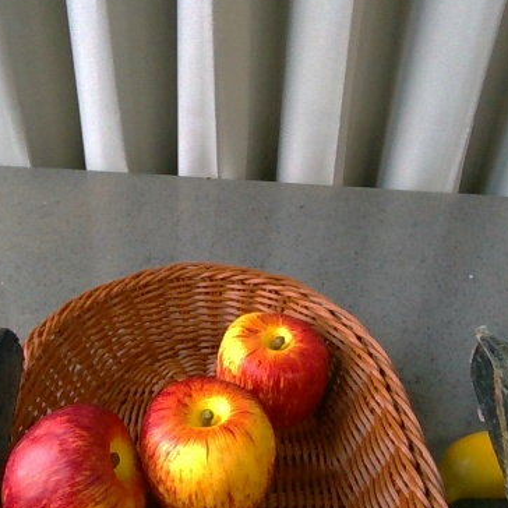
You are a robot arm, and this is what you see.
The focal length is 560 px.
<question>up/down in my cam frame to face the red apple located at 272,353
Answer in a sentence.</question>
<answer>Going by the hand-eye camera, the hand must shift toward the red apple located at 272,353 down.</answer>
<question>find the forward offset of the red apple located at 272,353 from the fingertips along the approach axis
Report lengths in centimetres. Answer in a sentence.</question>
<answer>The fingertips would draw level with the red apple located at 272,353 after a forward move of 17.8 centimeters.</answer>
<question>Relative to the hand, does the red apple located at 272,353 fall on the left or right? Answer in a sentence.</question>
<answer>For alignment with the red apple located at 272,353, the direction of travel is right.</answer>
